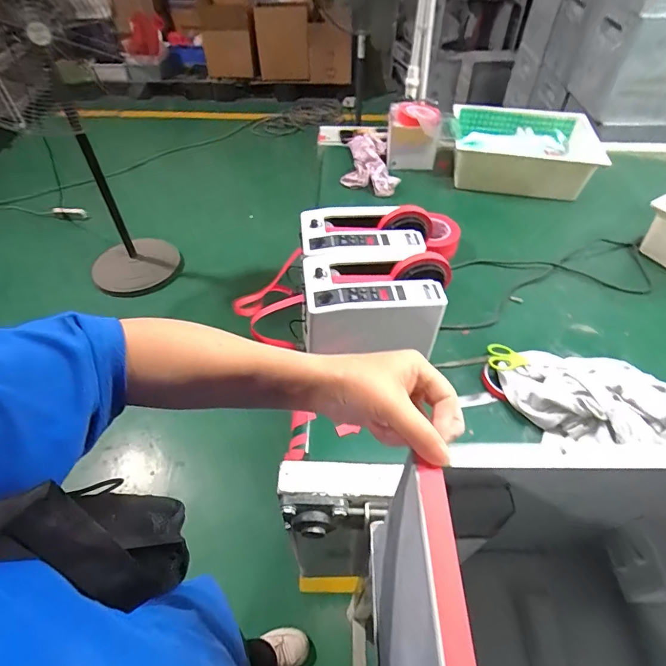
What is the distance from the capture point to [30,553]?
0.24 m

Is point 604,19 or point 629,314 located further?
point 604,19

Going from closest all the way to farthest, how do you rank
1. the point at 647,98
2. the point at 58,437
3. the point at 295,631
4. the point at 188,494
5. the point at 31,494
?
the point at 31,494 → the point at 58,437 → the point at 295,631 → the point at 188,494 → the point at 647,98

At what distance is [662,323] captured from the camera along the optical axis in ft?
2.61

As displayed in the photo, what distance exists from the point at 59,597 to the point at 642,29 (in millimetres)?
1884

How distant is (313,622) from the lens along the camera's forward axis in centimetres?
107.7

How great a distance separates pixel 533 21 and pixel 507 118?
4.214ft

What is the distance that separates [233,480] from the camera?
132.3 centimetres

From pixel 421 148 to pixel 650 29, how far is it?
2.907 ft

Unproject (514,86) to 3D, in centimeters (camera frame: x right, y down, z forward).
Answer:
(92.7, -125.5, 212.3)

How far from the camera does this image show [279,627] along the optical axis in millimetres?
1076

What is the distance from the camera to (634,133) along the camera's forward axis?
156.4 centimetres

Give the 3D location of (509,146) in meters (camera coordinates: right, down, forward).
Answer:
(0.472, -0.497, 1.109)

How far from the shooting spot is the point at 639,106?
59.23 inches

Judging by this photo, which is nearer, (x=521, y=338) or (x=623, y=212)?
(x=521, y=338)

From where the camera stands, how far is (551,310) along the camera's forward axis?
2.676 ft

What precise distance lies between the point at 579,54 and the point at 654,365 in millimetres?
1491

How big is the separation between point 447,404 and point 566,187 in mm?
998

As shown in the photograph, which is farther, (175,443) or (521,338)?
(175,443)

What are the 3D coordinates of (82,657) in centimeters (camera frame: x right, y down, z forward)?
(-13.6, 17.6, 22.5)

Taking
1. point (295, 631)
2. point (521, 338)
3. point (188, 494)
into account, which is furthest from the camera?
point (188, 494)

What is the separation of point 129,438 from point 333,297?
3.691 feet

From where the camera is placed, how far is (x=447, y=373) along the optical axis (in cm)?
71.0
